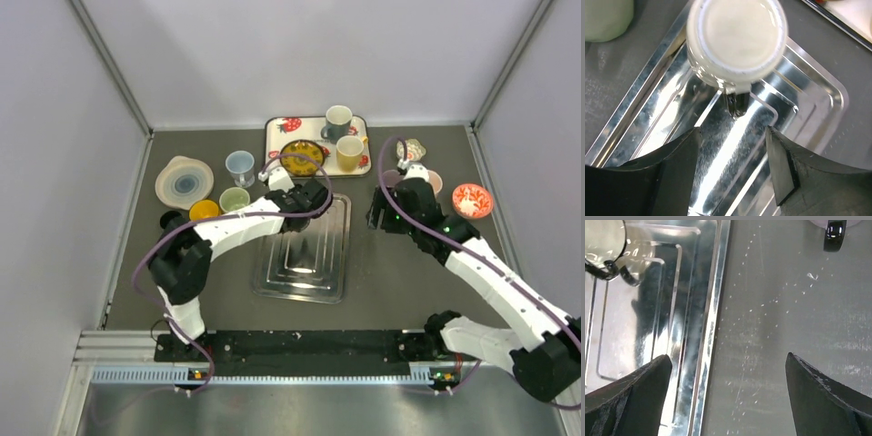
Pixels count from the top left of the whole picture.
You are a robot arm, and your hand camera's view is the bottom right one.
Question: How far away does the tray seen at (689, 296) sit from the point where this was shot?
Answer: I'd estimate 33.3 cm.

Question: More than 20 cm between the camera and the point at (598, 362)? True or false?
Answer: True

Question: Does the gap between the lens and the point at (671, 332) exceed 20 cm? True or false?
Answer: True

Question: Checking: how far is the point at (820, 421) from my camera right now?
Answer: Around 9.3 cm.

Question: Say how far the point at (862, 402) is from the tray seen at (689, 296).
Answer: Roughly 27.7 cm.

